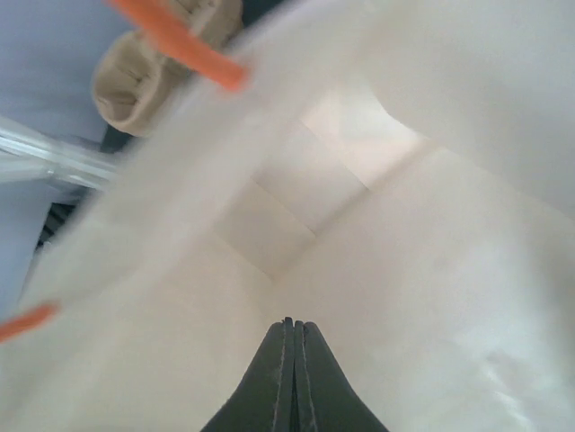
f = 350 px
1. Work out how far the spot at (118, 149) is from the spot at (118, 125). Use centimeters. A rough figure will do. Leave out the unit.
11
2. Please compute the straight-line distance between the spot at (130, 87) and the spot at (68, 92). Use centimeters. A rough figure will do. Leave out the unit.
17
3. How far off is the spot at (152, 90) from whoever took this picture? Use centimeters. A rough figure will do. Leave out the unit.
40
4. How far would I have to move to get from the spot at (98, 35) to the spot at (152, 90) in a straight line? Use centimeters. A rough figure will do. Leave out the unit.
25
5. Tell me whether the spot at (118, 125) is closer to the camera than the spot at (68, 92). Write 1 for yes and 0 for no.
1
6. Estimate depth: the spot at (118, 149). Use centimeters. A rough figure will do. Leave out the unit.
52
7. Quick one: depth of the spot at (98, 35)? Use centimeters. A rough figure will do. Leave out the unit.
54
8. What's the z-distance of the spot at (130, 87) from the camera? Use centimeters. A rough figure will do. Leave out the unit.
46
